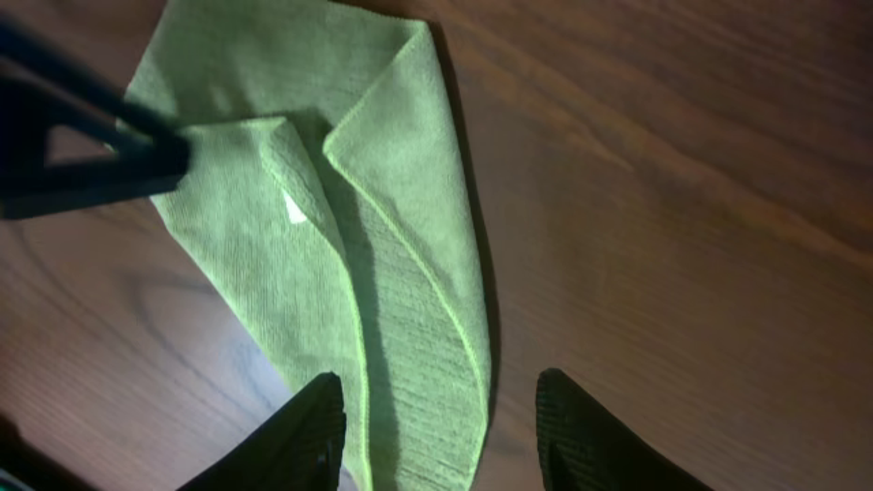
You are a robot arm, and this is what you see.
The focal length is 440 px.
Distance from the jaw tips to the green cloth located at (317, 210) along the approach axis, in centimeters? Roughly 18.5cm.
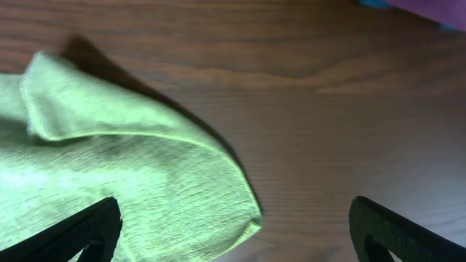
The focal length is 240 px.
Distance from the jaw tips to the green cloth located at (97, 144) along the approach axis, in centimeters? Roughly 14.5cm.
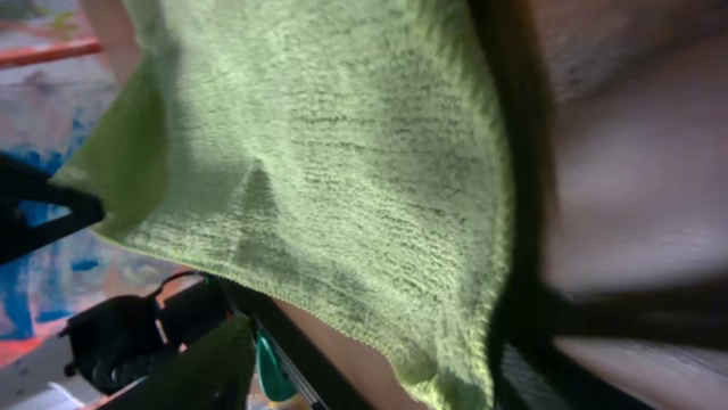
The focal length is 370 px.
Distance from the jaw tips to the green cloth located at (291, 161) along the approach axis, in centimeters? Roughly 6.7cm.
